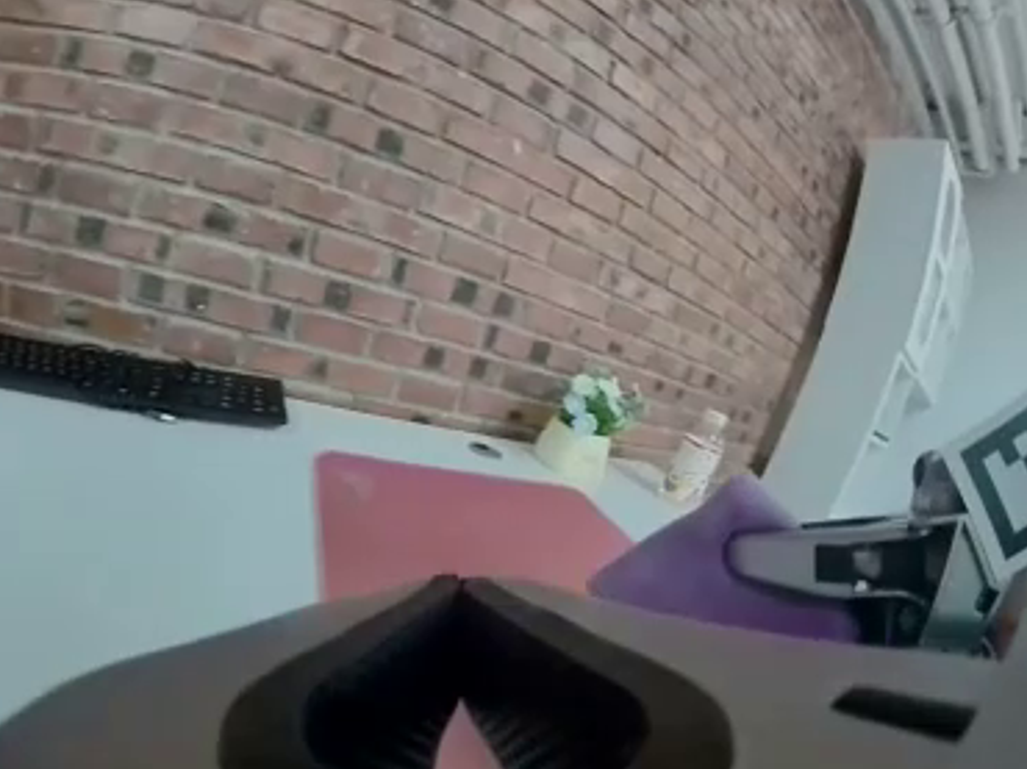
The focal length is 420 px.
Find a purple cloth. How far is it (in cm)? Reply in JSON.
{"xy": [675, 570], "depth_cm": 22.2}
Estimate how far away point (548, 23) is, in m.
0.565
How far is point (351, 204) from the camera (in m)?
0.564
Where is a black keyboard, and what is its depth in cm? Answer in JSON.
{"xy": [70, 378], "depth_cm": 37.0}
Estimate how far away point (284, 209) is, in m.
0.534
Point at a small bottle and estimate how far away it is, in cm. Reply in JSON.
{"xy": [700, 453], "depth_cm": 67.3}
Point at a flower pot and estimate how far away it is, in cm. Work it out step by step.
Pixel: (578, 456)
Endpoints: (537, 439), (604, 465)
Apparent span = sqrt((604 - 537)^2 + (465 - 439)^2) = 72 px
Actual span ≈ 12.5 cm
Depth = focal length * actual span / apparent span = 420 * 12.5 / 72 = 72.9 cm
